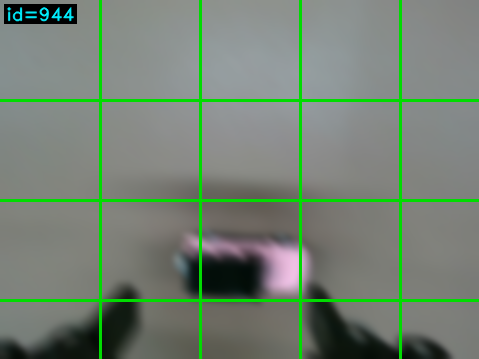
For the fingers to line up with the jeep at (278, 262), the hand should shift 4.7 centimetres right.
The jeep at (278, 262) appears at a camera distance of 29.0 centimetres.
